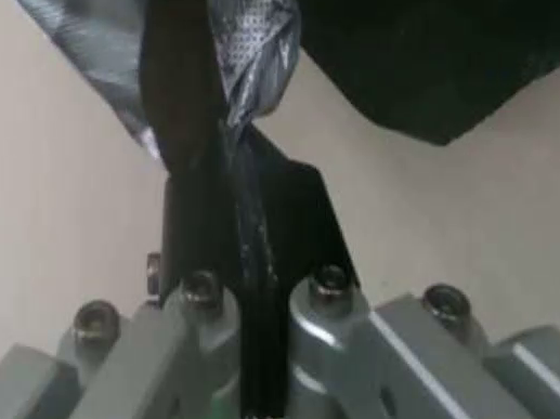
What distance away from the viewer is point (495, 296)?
452 mm

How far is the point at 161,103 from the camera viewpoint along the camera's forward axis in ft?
0.421

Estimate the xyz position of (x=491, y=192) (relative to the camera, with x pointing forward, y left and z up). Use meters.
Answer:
(0.395, -0.144, 0.010)

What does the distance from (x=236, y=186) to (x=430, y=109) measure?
8.62 inches

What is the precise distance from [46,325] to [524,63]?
54.0 centimetres

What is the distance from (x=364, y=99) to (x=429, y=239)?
0.148 meters

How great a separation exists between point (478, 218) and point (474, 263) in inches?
1.51

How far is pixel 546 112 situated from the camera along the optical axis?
1.160ft

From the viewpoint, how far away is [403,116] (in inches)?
12.66

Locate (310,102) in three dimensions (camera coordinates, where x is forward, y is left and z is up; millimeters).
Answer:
(378, -20, 58)

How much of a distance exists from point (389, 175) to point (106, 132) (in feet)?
0.750

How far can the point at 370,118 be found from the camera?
1.065 ft

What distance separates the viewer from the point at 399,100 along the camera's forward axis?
1.034 feet

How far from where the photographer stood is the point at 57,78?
404mm

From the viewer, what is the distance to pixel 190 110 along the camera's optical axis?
13.0cm

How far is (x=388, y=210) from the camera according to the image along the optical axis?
42.1cm

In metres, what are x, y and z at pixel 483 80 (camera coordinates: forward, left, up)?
(0.302, -0.108, 0.053)
